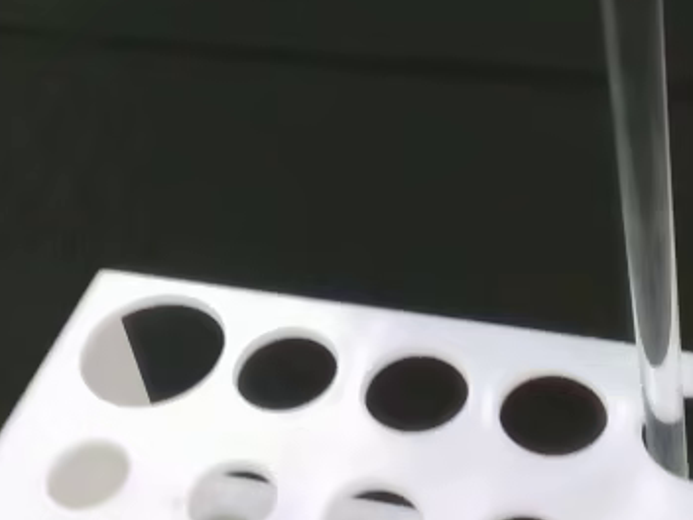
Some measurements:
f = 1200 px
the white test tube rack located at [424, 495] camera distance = 24 centimeters.
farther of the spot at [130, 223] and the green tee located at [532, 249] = Not in the image.
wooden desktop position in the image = No wooden desktop in view.
